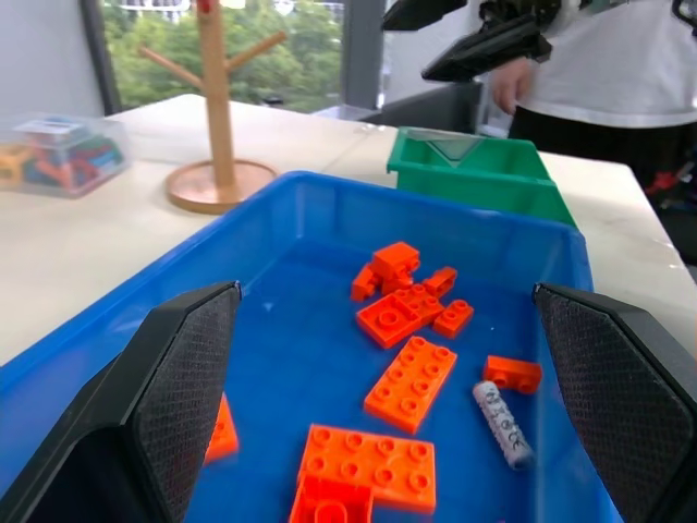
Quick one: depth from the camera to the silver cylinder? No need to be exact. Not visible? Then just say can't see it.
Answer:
22 cm
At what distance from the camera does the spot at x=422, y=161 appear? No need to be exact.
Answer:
47 cm
